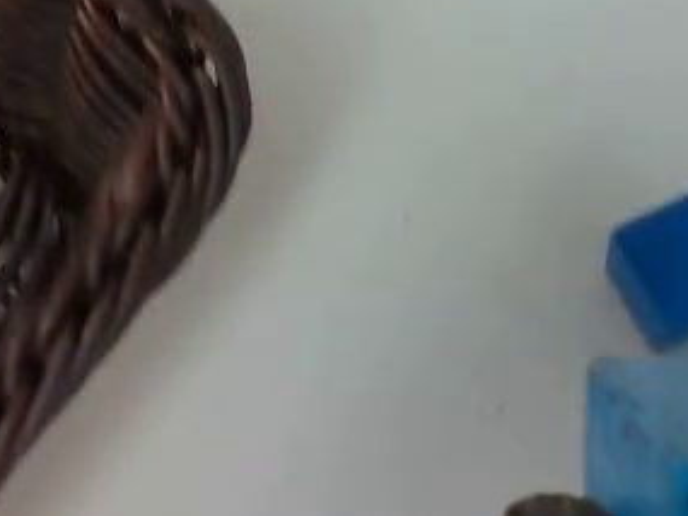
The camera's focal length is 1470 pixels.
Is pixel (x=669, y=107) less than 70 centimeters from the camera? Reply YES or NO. YES
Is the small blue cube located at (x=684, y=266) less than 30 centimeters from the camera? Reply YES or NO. NO
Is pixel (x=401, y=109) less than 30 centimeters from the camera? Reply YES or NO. NO
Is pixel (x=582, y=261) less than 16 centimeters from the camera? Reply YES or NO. NO
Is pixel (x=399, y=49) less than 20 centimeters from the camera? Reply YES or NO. NO
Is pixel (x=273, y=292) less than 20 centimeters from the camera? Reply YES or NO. NO
